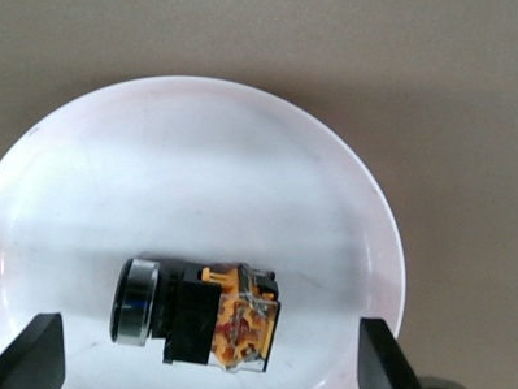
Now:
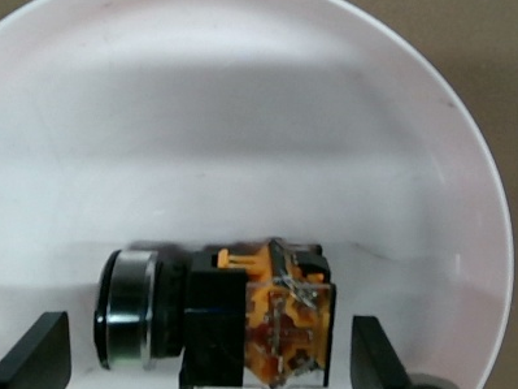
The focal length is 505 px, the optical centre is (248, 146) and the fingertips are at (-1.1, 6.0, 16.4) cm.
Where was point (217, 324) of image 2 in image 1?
[197, 319]
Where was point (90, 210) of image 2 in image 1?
[114, 226]
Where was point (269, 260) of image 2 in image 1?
[237, 279]
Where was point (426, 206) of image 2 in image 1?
[352, 253]
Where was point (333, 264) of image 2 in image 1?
[281, 287]
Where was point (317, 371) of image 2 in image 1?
[259, 360]
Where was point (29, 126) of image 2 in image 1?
[78, 163]
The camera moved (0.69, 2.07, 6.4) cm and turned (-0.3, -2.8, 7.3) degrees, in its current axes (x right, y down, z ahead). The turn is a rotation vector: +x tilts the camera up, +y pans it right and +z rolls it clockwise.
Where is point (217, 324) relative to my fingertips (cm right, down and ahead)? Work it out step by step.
Match in image 1: (197, 319)
Lens distortion: small
Without the rotation = (197, 319) rotated by (0.3, 2.8, -7.3) degrees = (244, 319)
Shift in x = 244 − 217 = 27 px
Pixels from centre = 244 − 248 = -4 px
Depth = (focal length × move right − pixels from centre × move ahead) ÷ shift = (505 × 0.69 − (-4) × 6.4) ÷ 27 = (348.45 − (-25.6)) ÷ 27 = 374.05 ÷ 27 = 13.9 cm
Right of the camera = (x − centre x) × depth ÷ focal length = (217 − 248) × 13.9 ÷ 505 = -0.9 cm
Down from the camera = (y − centre y) × depth ÷ focal length = (324 − 146) × 13.9 ÷ 505 = 4.9 cm
Offset = (right, down, depth) − fingertips = (-0.9, 4.9, 13.9) − (-1.1, 6.0, 16.4) = (0.2, -1.1, -2.5) cm
Would closing now pinch that exact spot? maybe
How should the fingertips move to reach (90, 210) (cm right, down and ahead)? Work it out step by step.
Match in image 1: (114, 226)
Lens distortion: small
Without the rotation = (114, 226) rotated by (0.3, 2.8, -7.3) degrees = (151, 237)
Shift in x = 151 − 90 = 61 px
Pixels from centre = 151 − 248 = -97 px
Depth = (focal length × move right − pixels from centre × move ahead) ÷ shift = (505 × 0.69 − (-97) × 6.4) ÷ 61 = (348.45 − (-620.8)) ÷ 61 = 969.25 ÷ 61 = 15.9 cm
Right of the camera = (x − centre x) × depth ÷ focal length = (90 − 248) × 15.9 ÷ 505 = -5.0 cm
Down from the camera = (y − centre y) × depth ÷ focal length = (210 − 146) × 15.9 ÷ 505 = 2.0 cm
Offset = (right, down, depth) − fingertips = (-5.0, 2.0, 15.9) − (-1.1, 6.0, 16.4) = (-3.9, -4.0, -0.5) cm
Would closing now pinch that exact spot? no
